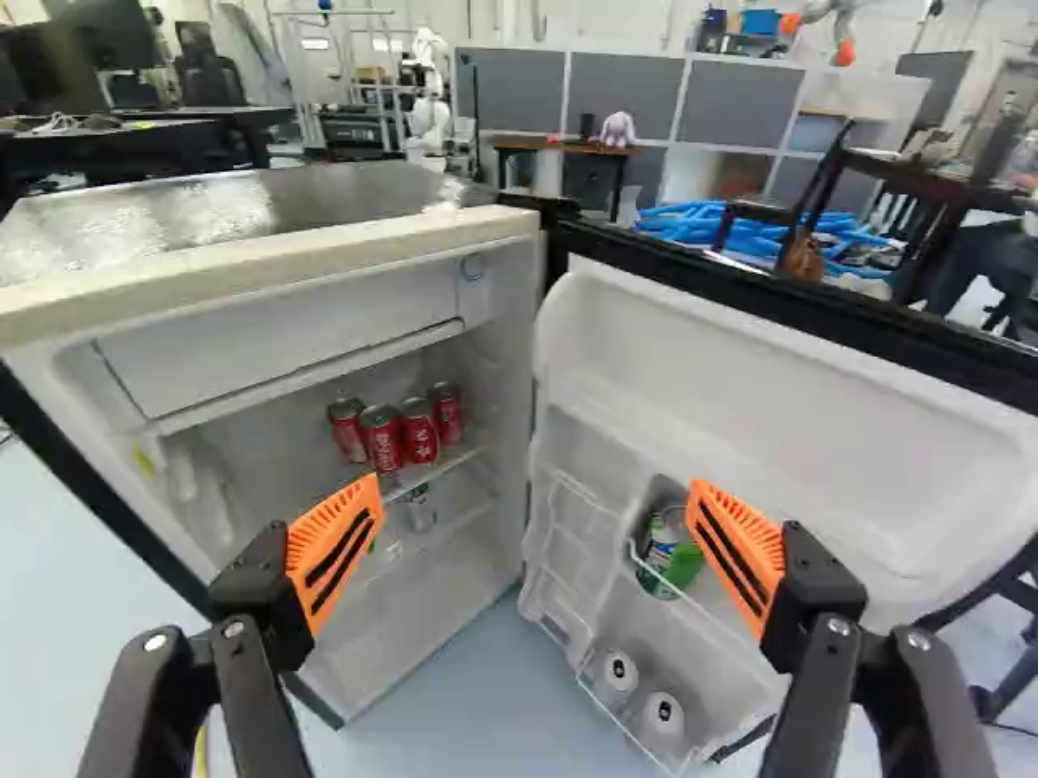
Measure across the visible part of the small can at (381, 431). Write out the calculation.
True size ≈ 11.0 cm
Edges: (374, 405), (393, 470)
Apparent size = sqrt((393 - 374)^2 + (470 - 405)^2) = 68 px
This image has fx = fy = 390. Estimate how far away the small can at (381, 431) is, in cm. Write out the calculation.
Distance from the camera = focal length * true size / apparent size = 390 * 11.0 / 68 = 63.1 cm
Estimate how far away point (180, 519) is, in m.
0.337
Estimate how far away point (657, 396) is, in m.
0.409
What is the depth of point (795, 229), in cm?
246.5
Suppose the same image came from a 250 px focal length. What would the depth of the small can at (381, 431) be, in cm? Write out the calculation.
Distance from the camera = focal length * true size / apparent size = 250 * 11.0 / 68 = 40.4 cm
